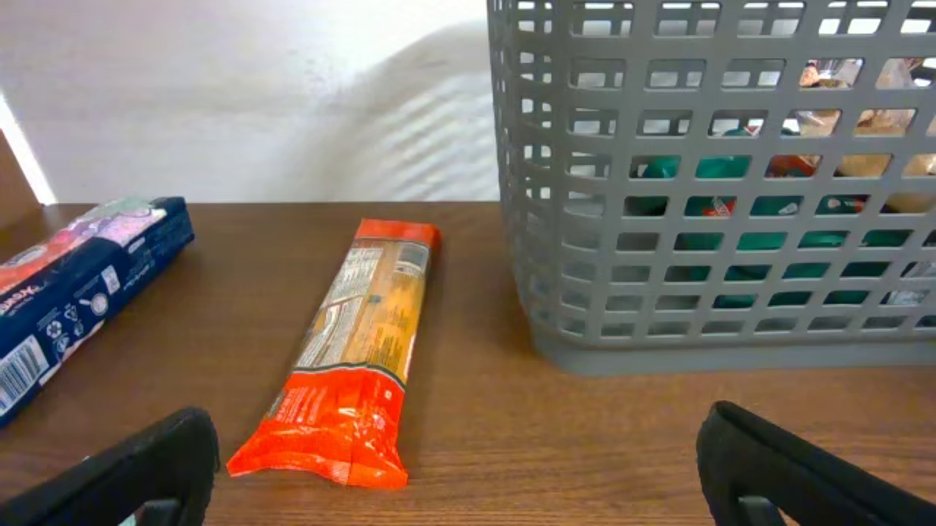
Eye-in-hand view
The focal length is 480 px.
Measure the gap from the fingertips to the orange packet. No need to be exact. Approx. 19 cm
